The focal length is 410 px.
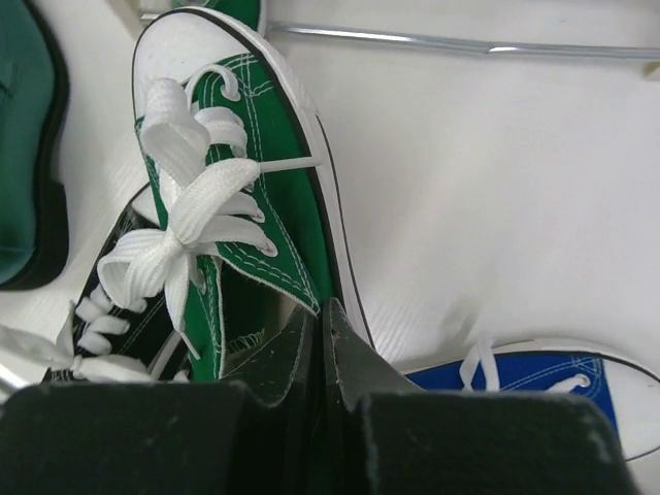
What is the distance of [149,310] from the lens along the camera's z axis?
10.49 inches

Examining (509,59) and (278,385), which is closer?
(278,385)

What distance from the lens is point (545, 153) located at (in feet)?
1.098

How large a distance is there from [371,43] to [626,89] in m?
0.220

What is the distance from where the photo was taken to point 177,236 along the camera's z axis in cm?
12.0

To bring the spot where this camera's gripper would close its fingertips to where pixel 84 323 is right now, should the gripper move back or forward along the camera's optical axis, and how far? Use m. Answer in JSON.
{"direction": "forward", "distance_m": 0.098}

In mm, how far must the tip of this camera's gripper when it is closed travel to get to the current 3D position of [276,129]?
80

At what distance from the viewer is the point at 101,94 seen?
13.30 inches

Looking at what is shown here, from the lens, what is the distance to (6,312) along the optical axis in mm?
322

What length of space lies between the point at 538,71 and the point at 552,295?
0.189 m

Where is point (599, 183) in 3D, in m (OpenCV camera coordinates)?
(0.225, -0.057, 0.333)

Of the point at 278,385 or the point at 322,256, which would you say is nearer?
the point at 278,385

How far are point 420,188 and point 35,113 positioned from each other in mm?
304

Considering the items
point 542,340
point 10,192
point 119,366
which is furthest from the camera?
point 542,340

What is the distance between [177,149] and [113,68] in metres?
0.273

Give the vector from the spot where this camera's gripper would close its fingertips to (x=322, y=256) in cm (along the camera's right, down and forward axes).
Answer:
(0.1, -1.8, 0.3)

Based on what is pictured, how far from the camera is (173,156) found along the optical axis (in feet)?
0.440

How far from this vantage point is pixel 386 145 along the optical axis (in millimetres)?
335

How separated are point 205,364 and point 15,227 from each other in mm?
221

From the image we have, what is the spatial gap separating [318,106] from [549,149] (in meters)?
0.196

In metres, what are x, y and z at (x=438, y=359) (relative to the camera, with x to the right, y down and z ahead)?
(0.086, 0.086, 0.320)

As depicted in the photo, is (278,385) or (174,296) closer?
(278,385)

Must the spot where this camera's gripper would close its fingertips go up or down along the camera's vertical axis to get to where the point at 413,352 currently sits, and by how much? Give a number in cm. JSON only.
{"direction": "down", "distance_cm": 6.0}

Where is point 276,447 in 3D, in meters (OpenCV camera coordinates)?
(-0.006, 0.024, 0.049)

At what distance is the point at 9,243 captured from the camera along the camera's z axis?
0.276m

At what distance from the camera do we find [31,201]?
0.292 metres

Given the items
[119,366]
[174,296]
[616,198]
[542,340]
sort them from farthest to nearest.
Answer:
[616,198]
[542,340]
[119,366]
[174,296]
